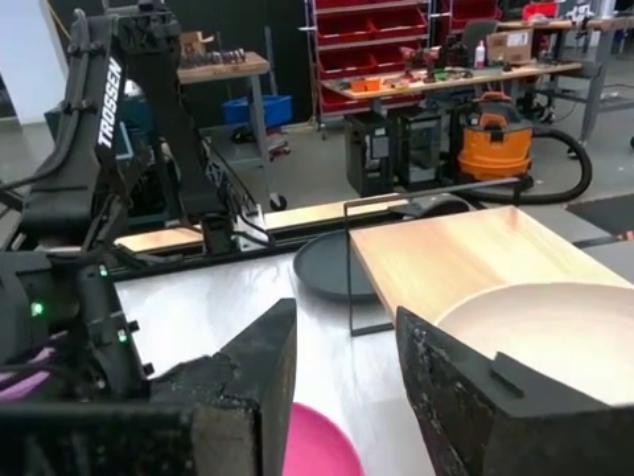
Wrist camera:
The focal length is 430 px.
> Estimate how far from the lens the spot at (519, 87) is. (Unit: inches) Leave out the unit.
137.6
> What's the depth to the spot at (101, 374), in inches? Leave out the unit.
12.2
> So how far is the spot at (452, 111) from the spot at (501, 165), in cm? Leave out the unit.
52.6
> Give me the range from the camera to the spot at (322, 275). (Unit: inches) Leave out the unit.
25.0
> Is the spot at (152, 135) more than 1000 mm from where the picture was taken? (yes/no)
Yes.
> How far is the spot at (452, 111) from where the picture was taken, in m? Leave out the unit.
2.999
